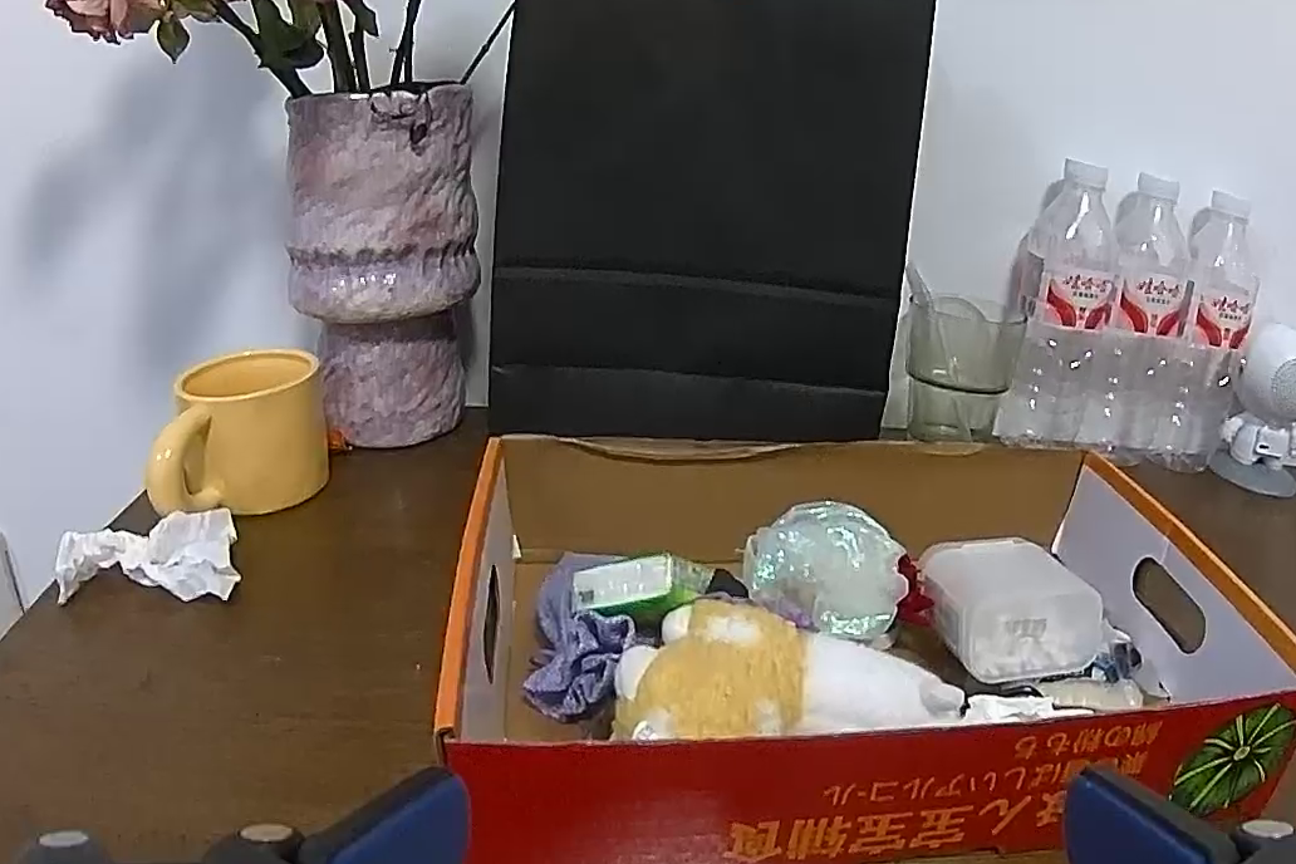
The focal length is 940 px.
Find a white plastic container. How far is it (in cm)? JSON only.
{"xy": [1014, 609], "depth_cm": 39.4}
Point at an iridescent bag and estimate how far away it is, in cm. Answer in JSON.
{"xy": [825, 565], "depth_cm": 36.7}
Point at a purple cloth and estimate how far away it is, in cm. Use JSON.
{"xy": [580, 659], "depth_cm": 36.0}
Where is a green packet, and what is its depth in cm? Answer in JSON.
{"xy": [643, 580], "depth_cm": 36.5}
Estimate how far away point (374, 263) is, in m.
0.530
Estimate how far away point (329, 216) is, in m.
0.510
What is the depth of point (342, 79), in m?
0.471
